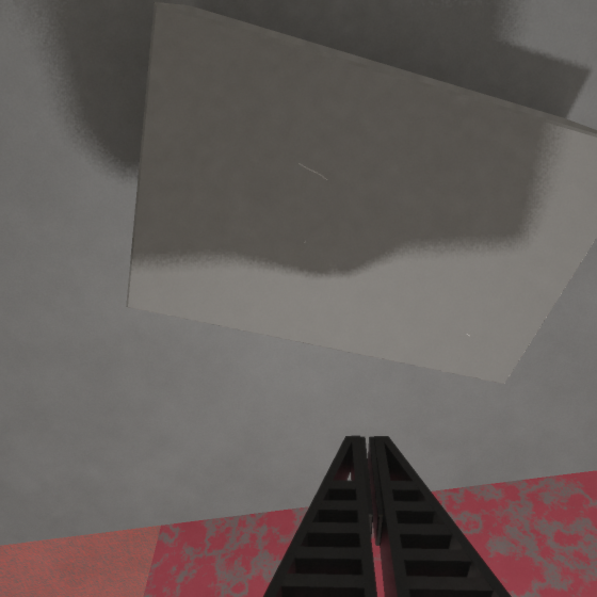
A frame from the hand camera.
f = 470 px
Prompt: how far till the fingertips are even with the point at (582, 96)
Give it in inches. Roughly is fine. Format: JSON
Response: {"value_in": 5}

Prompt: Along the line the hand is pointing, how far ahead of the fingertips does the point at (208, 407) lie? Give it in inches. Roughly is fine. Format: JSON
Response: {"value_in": 4}

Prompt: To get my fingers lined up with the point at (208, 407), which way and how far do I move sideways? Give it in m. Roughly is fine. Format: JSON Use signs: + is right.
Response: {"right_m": -0.07}

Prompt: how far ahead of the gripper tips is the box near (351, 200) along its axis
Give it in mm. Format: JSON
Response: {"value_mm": 64}

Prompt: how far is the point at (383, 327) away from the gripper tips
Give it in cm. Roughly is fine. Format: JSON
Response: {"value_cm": 7}

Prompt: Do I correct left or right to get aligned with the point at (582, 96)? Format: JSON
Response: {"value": "right"}

